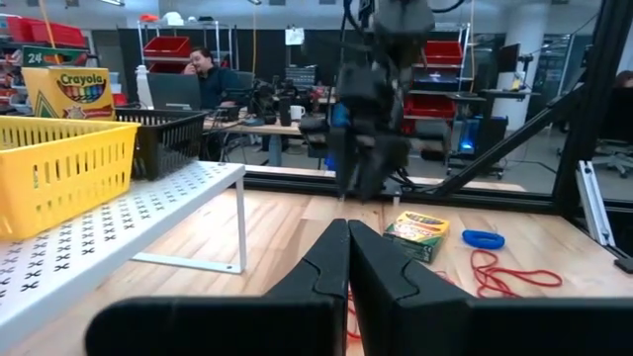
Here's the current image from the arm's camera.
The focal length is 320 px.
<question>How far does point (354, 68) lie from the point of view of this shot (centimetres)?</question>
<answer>I'd say 34.5 centimetres.</answer>
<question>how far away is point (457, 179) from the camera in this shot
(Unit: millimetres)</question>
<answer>617 millimetres or so.</answer>
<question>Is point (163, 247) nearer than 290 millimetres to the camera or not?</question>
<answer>Nope</answer>
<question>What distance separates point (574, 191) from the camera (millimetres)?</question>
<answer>About 568 millimetres from the camera.</answer>
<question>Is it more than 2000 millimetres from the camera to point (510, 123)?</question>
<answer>Yep</answer>
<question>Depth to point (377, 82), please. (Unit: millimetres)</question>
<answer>332 millimetres or so.</answer>
